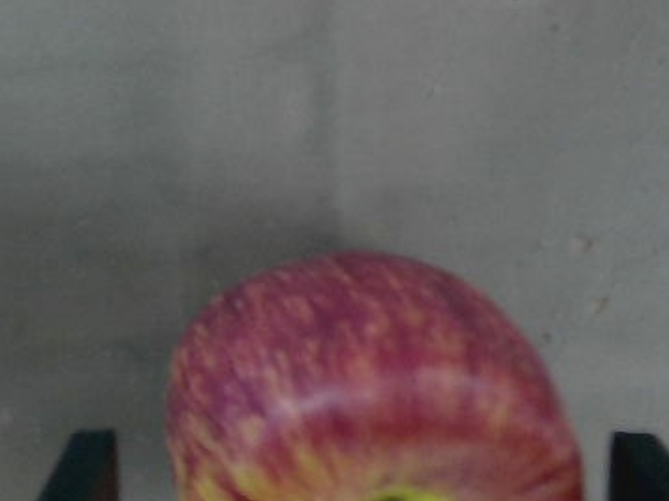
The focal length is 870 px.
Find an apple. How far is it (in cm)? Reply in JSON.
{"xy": [374, 453], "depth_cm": 12.3}
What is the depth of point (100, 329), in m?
0.18
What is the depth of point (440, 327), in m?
0.14
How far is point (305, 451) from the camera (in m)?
0.12
